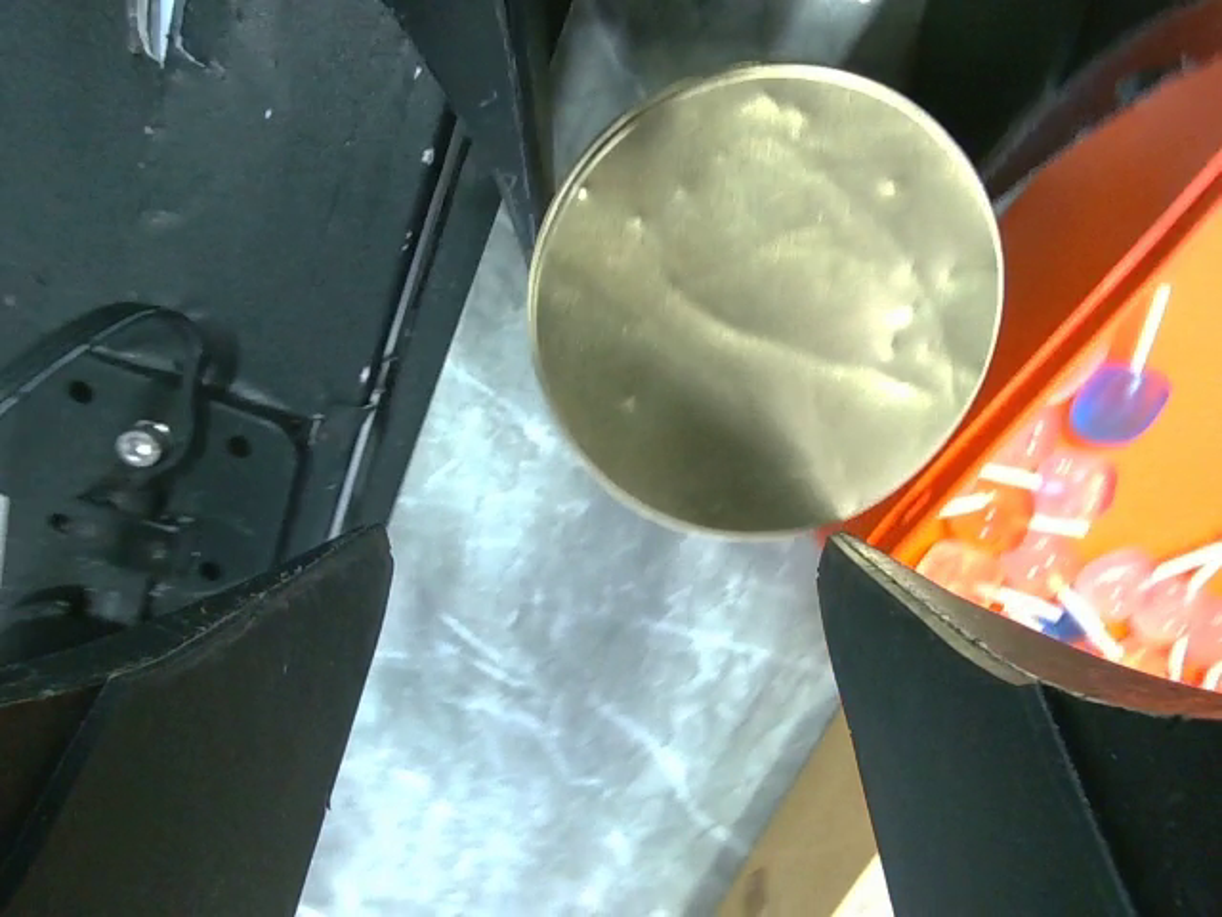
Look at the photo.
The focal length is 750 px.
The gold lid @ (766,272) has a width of 8.1 centimeters.
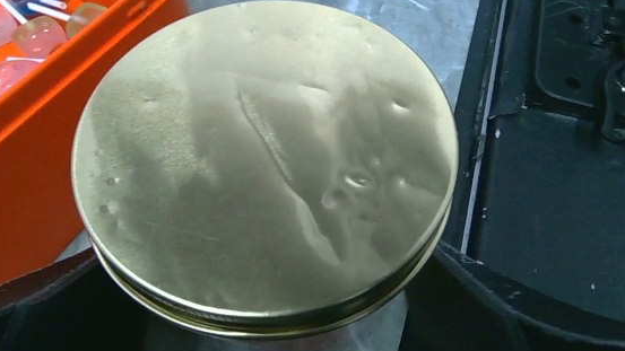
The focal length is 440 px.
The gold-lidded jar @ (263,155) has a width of 7.7 centimeters.
